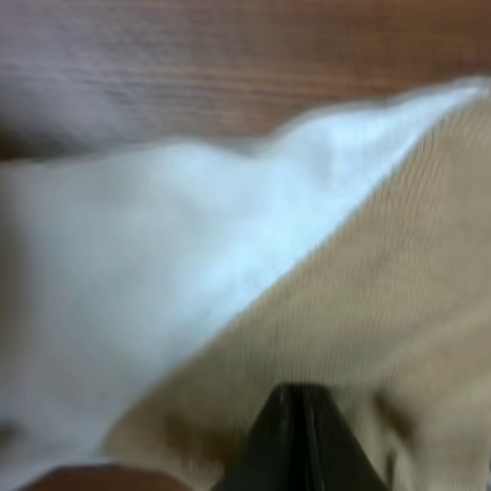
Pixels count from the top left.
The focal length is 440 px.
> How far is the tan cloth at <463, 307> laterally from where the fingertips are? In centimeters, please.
right by 4 cm
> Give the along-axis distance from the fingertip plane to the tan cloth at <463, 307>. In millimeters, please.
16 mm
